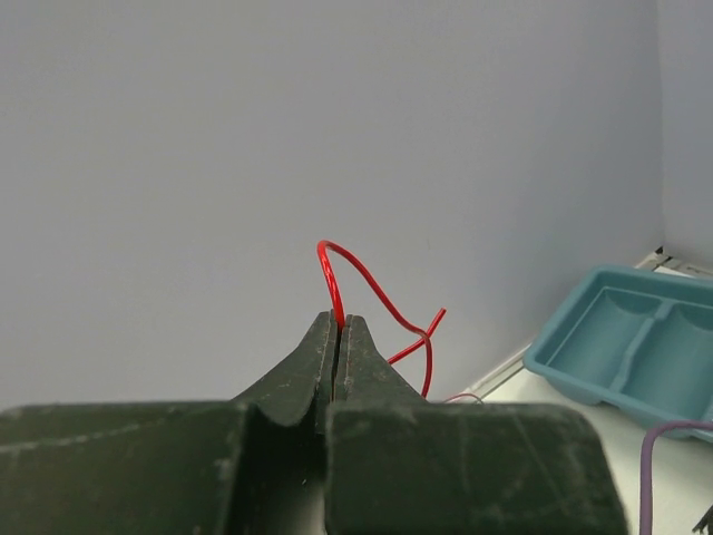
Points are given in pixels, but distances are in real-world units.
Judging from the image, how far is point <173, 388> from point <452, 151>?
Answer:
52.8 centimeters
Find the depth of point <106, 84>.
Answer:
43.9 centimeters
How far would I have to move to get from point <594, 419> to point <106, 84> in a straight line?
Answer:
82.0 centimeters
Kindly provide the distance between point <109, 223> and point <635, 376>.
Answer:
78.8 centimeters
Point <173, 388> is less than 100 centimeters from camera, true?
Answer:
yes
Point <452, 151> or point <109, 223>: which one is nearer the camera?
Answer:
point <109, 223>
Depth of point <635, 376> from the viewer?
Answer:
69.6 centimeters
distance camera point <594, 419>
Answer:
70.9 centimeters
